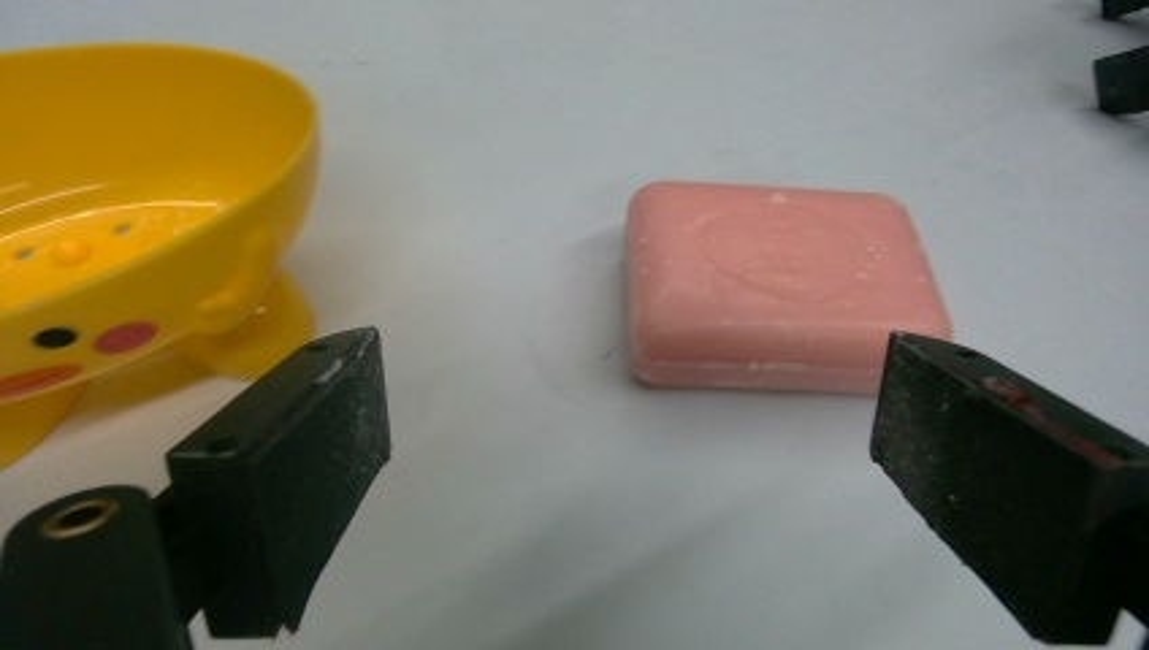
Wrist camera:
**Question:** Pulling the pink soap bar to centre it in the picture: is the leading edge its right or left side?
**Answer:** left

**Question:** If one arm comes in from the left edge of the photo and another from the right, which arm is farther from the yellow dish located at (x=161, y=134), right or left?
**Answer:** right

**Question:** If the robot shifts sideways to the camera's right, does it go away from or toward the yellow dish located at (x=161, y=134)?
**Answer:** away from

